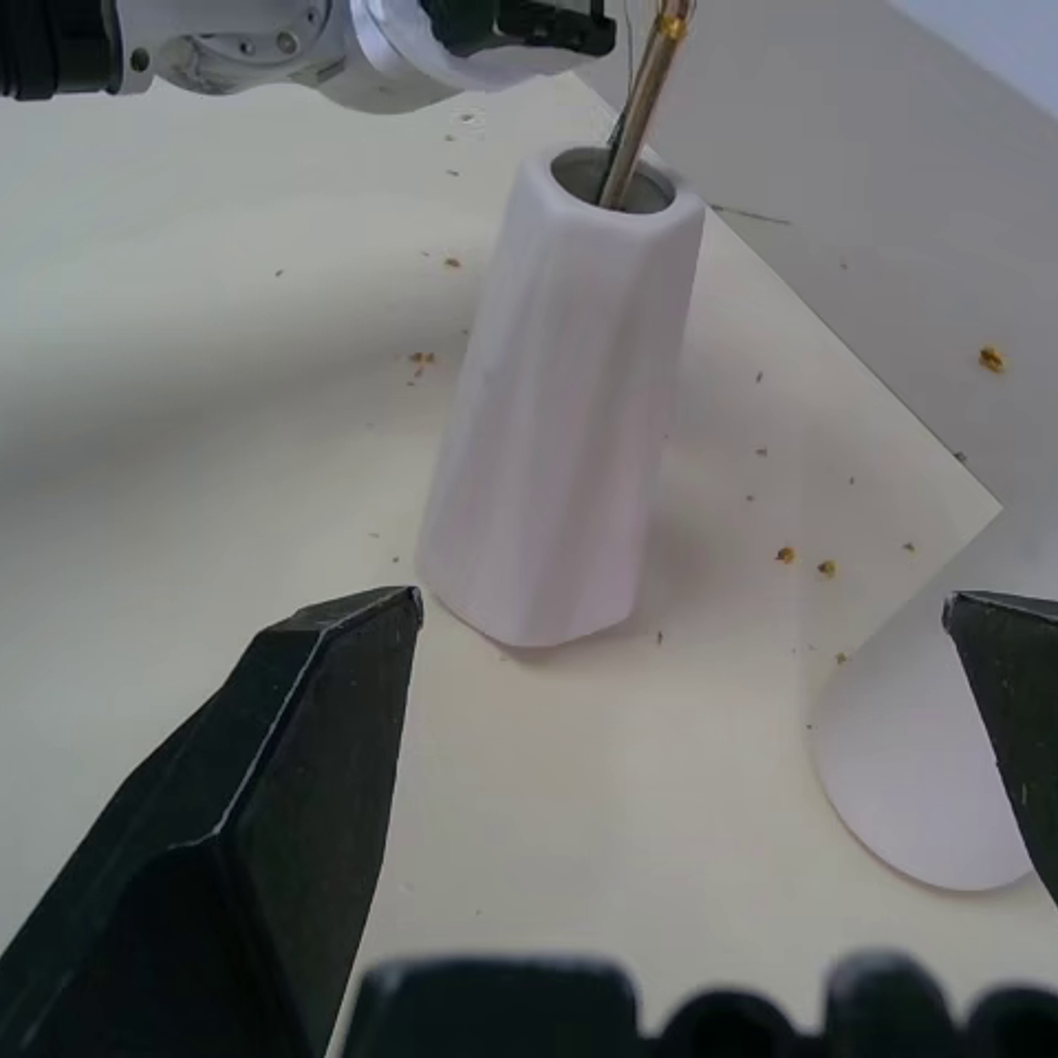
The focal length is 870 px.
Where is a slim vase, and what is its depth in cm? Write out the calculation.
Position in the image: (563, 419)
Edge pixels: (461, 374), (669, 425)
Apparent span = √((669 - 461)² + (425 - 374)²) = 214 px
Real span ≈ 5.6 cm
Depth = focal length × real span / apparent span = 870 × 5.6 / 214 = 22.8 cm
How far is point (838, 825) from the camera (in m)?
0.268
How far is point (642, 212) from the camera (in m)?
0.210
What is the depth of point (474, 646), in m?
0.276
